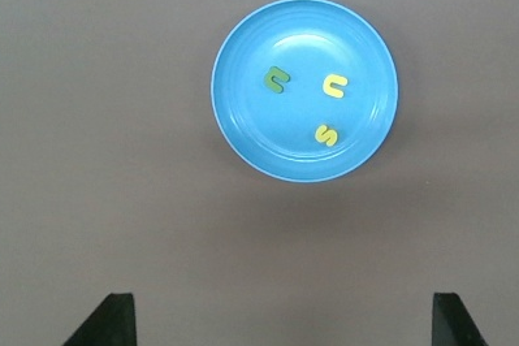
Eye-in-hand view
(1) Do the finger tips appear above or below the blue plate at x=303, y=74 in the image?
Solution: below
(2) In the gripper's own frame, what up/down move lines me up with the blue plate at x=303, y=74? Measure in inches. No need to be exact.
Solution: 3 inches up
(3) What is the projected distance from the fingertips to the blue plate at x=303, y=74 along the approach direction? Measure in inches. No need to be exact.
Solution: 15 inches
